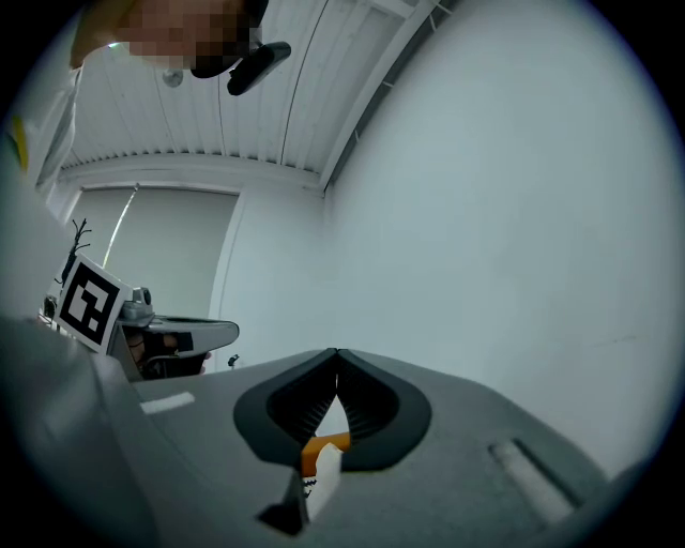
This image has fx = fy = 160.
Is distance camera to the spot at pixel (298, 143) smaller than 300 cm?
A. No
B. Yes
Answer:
B
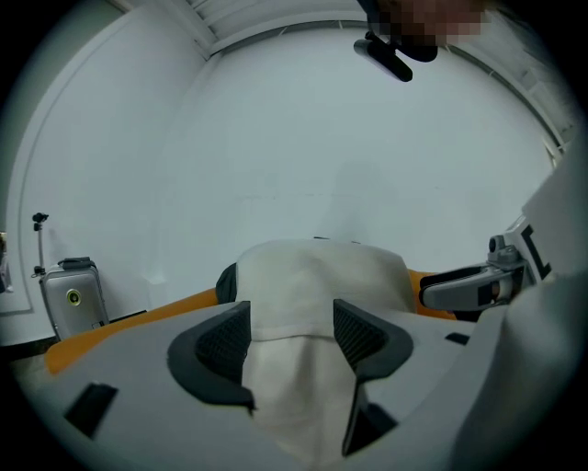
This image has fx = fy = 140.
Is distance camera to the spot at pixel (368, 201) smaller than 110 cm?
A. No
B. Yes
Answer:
B
